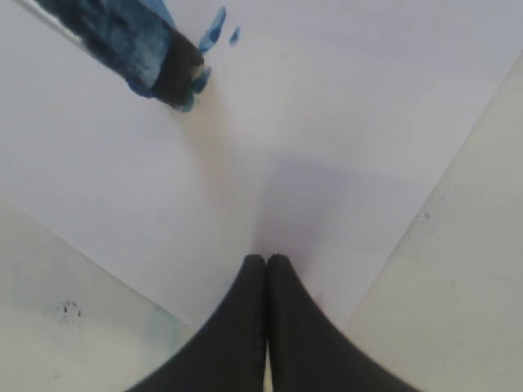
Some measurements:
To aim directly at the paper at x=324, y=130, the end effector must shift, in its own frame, up.
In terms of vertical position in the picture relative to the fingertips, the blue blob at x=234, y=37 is further up.
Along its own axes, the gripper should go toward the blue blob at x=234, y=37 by 1.0 centimetres left and 6.8 centimetres up.
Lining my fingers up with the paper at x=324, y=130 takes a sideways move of 2.0 centimetres right.
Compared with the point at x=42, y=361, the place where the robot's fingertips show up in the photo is higher.
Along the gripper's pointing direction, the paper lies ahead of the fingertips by 3.2 centimetres.
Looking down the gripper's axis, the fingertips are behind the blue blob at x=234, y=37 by 4.5 centimetres.
